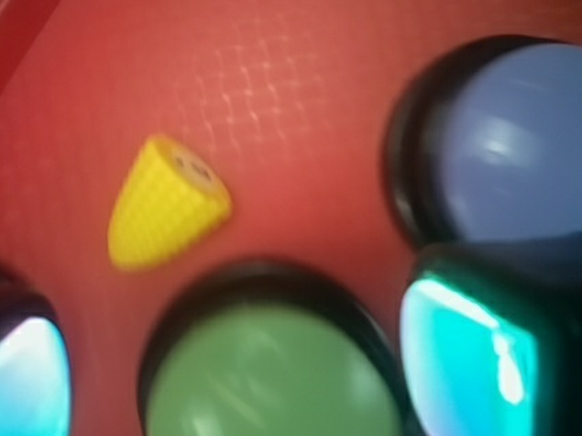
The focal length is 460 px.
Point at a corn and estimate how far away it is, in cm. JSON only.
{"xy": [165, 204], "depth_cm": 13.7}
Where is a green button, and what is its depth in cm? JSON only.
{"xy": [274, 396], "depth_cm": 12.5}
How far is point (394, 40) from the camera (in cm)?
15.8
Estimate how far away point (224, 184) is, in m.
0.158
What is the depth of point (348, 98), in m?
0.158
